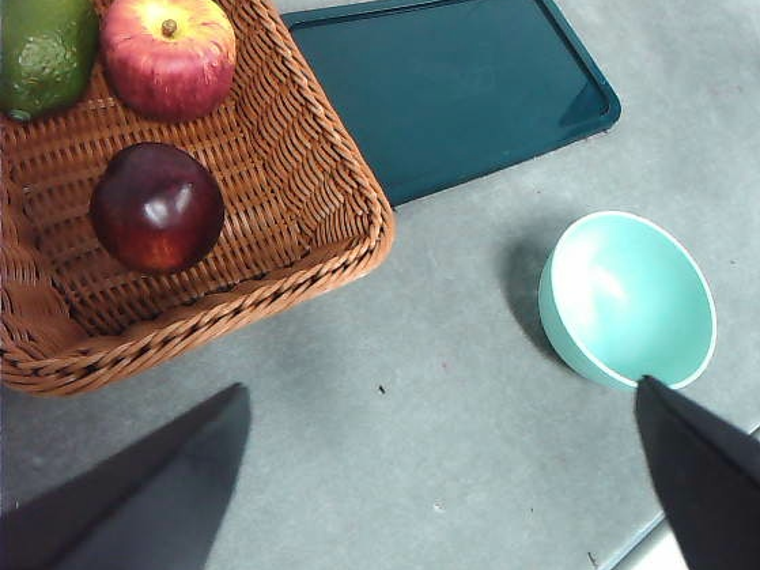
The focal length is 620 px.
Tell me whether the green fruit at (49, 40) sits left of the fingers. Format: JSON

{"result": true}

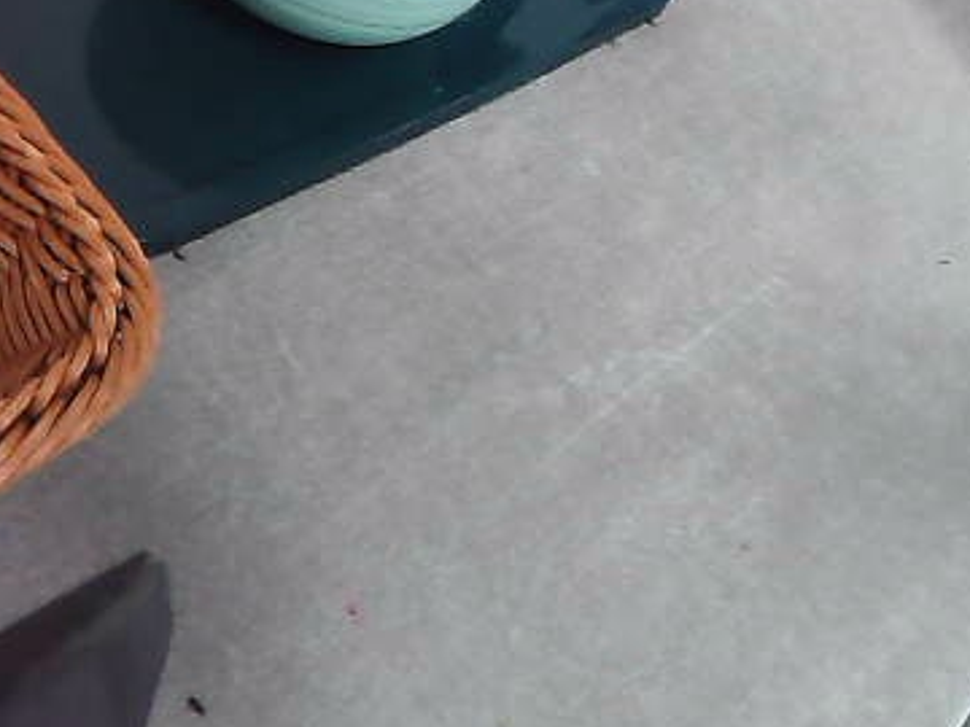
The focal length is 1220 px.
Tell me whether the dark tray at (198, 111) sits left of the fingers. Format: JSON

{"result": true}

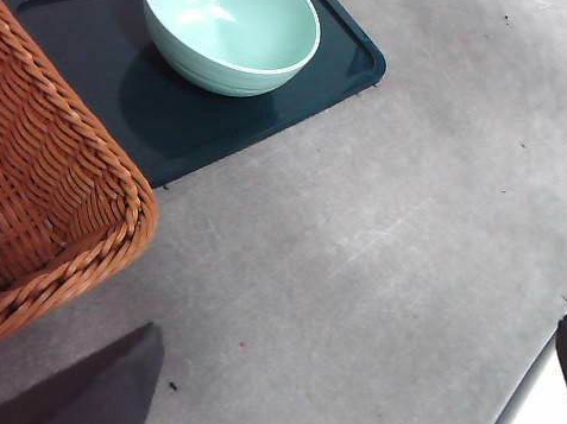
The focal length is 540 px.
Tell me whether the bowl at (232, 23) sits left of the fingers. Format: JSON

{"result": true}

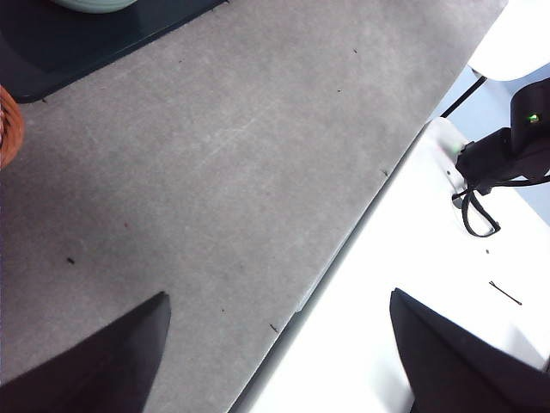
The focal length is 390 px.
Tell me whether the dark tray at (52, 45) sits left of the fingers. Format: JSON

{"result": true}

